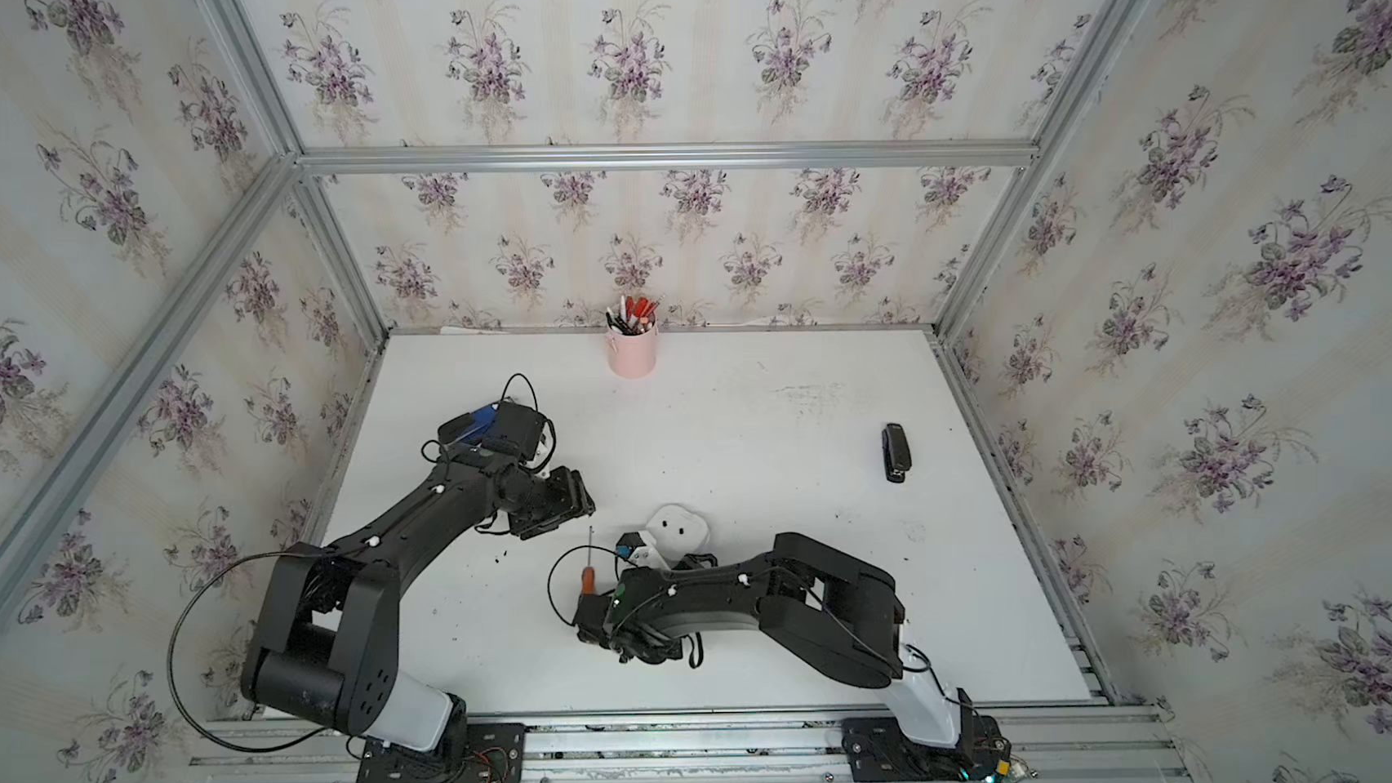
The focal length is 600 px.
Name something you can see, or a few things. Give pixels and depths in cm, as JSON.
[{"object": "pink pen cup", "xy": [630, 356], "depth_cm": 114.0}, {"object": "red and black pens", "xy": [633, 317], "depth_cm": 111.1}, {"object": "small black remote device", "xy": [896, 455], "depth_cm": 99.6}]
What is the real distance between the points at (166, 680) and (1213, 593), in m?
1.050
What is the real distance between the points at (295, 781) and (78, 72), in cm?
83.1
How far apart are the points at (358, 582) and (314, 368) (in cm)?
76.6
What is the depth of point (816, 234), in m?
1.118
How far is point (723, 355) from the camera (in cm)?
120.1
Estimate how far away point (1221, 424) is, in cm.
70.6
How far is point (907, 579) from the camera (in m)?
0.921
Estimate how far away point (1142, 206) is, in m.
0.809
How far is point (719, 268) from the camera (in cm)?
117.0
